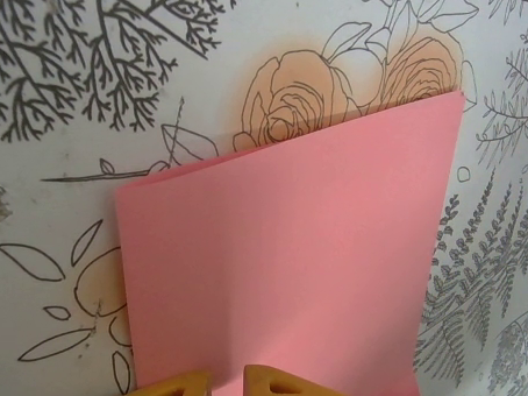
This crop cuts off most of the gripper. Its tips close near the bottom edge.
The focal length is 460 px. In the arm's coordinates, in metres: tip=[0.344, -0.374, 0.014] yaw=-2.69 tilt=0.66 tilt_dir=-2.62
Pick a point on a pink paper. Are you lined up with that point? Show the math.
Pink paper: pixel (283, 256)
Where the gripper would land, going straight down: (222, 386)
Error right in the picture ≈ 0.015 m
Error up in the picture ≈ 0.026 m
Picture right, in the arm's axes = (cos(yaw), sin(yaw)) = (cos(-2.69), sin(-2.69)) = (-0.900, -0.436)
Picture up, in the arm's axes = (-sin(yaw), cos(yaw)) = (0.436, -0.900)
Move = error right * picture right + error up * picture up = 0.015 * (-0.900, -0.436) + 0.026 * (0.436, -0.900) = (-0.002, -0.030) m
Goal = tip + move = (0.344, -0.374) + (-0.002, -0.030) = (0.342, -0.404) m
Distance to move = sqrt((-0.002)^2 + (-0.030)^2) = 0.030 m
Lined up (within 0.02 m)? 0.030 >= 0.02, so no
